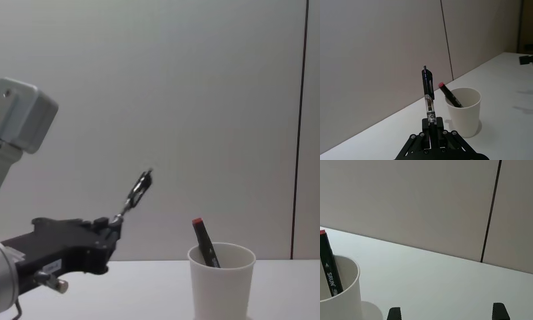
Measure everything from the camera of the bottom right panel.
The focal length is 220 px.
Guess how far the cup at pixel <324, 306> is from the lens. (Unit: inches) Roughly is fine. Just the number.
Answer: 10
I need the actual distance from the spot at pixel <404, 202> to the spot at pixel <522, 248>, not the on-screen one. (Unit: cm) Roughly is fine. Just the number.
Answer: 26
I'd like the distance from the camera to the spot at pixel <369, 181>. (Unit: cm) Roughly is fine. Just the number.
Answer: 49
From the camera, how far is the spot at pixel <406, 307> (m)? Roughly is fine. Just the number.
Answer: 0.40
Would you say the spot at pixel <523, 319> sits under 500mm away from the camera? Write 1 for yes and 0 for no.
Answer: 1
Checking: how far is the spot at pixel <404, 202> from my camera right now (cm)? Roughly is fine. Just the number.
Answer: 48
